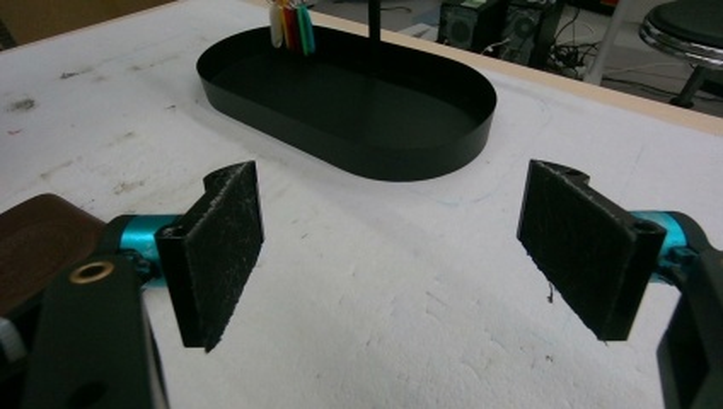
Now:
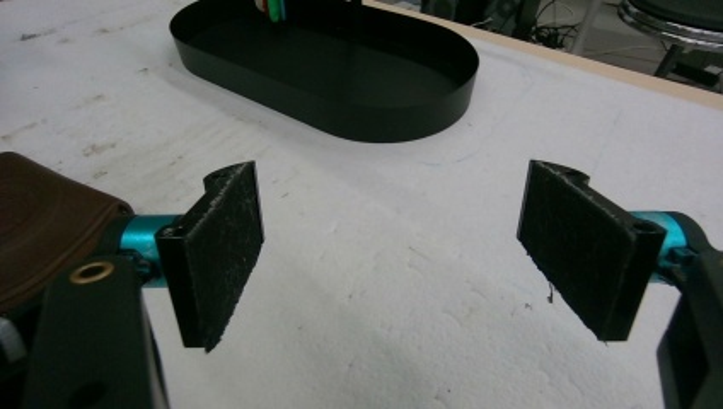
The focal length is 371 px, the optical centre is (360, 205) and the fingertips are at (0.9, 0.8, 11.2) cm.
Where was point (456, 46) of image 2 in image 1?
[474, 83]
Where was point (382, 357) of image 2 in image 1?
out of view
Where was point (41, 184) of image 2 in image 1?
[75, 227]
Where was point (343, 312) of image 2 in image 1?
[360, 360]
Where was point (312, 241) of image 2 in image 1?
[331, 284]
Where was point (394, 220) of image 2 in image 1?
[412, 263]
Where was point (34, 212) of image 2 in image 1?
[69, 255]
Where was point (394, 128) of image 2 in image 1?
[412, 166]
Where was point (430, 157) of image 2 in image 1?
[448, 197]
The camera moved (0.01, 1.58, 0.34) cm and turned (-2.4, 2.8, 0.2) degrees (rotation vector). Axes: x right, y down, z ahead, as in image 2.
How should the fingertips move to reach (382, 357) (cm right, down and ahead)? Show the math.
Match in image 1: out of view, so can't triangulate
Depth ≈ 16.1 cm
Right of the camera = (x − centre x) × depth ÷ focal length = (382 − 360) × 16.1 ÷ 371 = 1.0 cm
Down from the camera = (y − centre y) × depth ÷ focal length = (357 − 205) × 16.1 ÷ 371 = 6.6 cm
From the fingertips = (right, down, depth) − fingertips = (1.0, 6.6, 16.1) − (0.9, 0.8, 11.2) = (0.1, 5.8, 4.9) cm
Between the fingers? no
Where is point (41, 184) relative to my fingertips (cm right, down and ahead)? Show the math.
Match in image 1: (75, 227)
Lens distortion: small
Corrected for the turn = (75, 227) rotated by (2.4, -2.8, -0.2) degrees = (46, 213)
Disparity in y = 213 − 184 = 29 px
Pixels from centre = 213 − 205 = 8 px
Depth = (focal length × move down − pixels from centre × move ahead) ÷ disparity = (371 × 1.58 − 8 × 0.34) ÷ 29 = (586.18 − 2.72) ÷ 29 = 583.46 ÷ 29 = 20.1 cm
Right of the camera = (x − centre x) × depth ÷ focal length = (41 − 360) × 20.1 ÷ 371 = -17.3 cm
Down from the camera = (y − centre y) × depth ÷ focal length = (184 − 205) × 20.1 ÷ 371 = -1.1 cm
From the fingertips = (right, down, depth) − fingertips = (-17.3, -1.1, 20.1) − (0.9, 0.8, 11.2) = (-18.2, -1.9, 8.9) cm
Between the fingers? no
